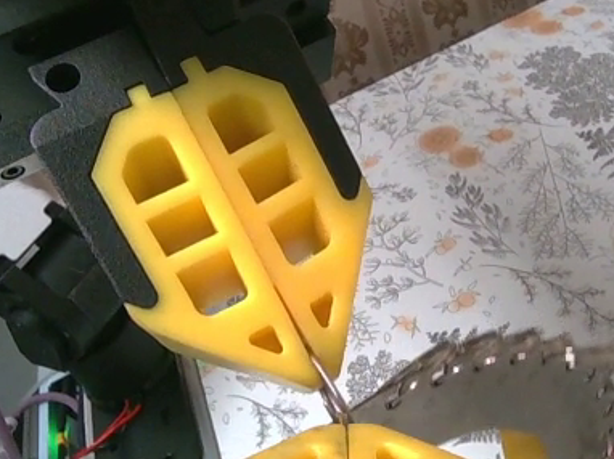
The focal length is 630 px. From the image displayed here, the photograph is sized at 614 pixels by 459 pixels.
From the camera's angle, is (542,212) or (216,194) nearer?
(216,194)

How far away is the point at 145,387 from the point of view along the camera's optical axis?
45.6 centimetres

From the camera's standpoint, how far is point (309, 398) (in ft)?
1.386

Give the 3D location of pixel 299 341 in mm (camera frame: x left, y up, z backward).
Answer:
(1, -21, -119)

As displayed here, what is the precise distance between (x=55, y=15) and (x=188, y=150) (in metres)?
0.034

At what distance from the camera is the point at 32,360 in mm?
413

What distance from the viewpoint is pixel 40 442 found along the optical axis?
0.478 meters

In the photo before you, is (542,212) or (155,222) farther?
(542,212)

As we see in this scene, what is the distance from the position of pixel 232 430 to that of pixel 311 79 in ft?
1.150

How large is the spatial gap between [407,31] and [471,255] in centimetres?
38.7

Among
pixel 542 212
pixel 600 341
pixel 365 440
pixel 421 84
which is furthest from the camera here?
pixel 421 84

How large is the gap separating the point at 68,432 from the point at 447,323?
0.292 metres

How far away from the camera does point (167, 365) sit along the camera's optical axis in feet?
1.530

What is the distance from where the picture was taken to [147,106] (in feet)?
0.375

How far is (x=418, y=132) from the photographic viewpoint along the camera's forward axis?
1.957 ft

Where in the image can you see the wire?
(331, 398)

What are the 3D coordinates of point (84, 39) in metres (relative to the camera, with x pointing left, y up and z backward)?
(0.043, 0.037, -0.121)

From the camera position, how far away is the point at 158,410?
44.7cm
